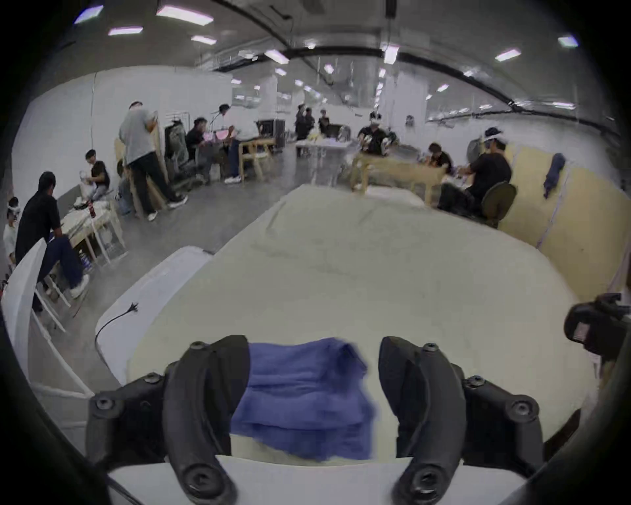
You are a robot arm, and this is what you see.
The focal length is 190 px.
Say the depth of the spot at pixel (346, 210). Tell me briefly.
Approximately 78.5 centimeters.
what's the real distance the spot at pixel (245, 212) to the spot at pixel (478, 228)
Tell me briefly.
Approximately 203.3 centimeters.
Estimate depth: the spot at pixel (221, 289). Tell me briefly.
Looks like 40.1 centimeters.
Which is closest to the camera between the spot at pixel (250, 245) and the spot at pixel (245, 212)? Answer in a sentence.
The spot at pixel (250, 245) is the nearer one.
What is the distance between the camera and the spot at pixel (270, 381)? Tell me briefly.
22.4 centimeters or so.
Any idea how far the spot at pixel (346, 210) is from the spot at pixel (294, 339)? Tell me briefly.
Looks like 60.1 centimeters.
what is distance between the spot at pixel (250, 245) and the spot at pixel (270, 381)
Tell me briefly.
Approximately 40.4 centimeters.
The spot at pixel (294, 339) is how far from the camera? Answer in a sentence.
I'd estimate 32.3 centimeters.
